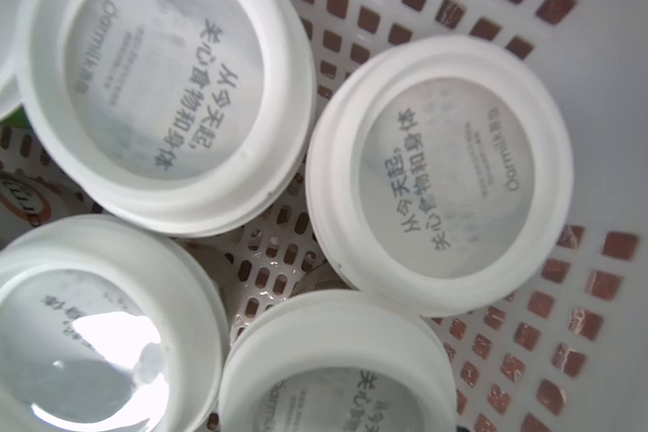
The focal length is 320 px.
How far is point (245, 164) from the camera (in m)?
0.08
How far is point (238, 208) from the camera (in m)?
0.08
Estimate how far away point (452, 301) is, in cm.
8.9
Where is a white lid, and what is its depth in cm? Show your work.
Location: (439, 167)
Opposite edges: (318, 123), (563, 222)
Span in the image = √((563 - 318)² + (222 - 123)²) = 264 px
Real span ≈ 6.9 cm
Depth = focal length × real span / span in the image = 320 × 6.9 / 264 = 8.4 cm
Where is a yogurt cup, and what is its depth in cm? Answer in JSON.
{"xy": [82, 336], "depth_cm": 9.3}
